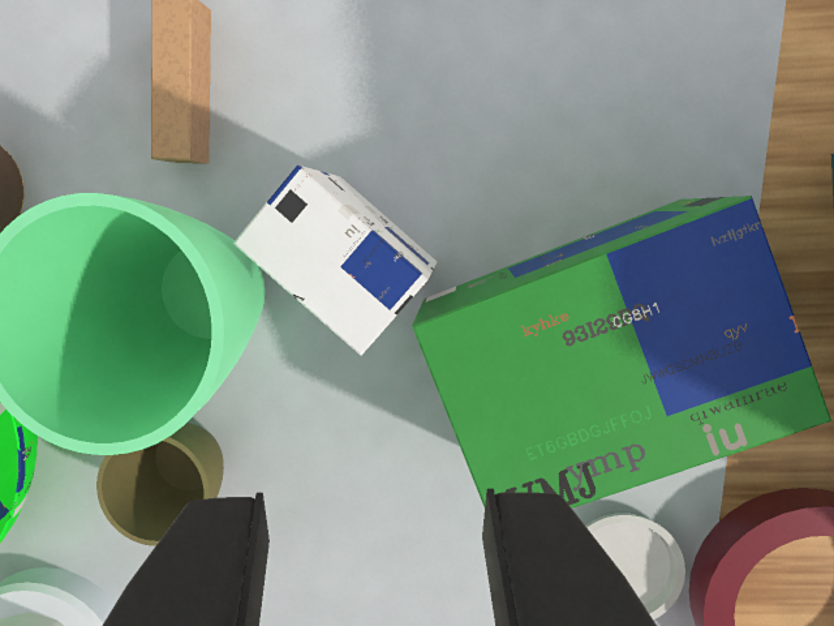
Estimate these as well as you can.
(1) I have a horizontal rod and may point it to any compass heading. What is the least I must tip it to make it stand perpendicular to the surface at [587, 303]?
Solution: 90 deg
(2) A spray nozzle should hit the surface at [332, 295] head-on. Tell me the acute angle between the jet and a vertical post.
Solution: 0 deg
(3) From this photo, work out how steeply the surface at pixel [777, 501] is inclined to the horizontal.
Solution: 90 deg
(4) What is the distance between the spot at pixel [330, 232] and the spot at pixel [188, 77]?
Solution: 123 millimeters
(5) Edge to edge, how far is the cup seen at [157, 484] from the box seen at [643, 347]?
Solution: 114 millimeters
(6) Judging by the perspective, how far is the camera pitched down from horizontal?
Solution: 82 deg
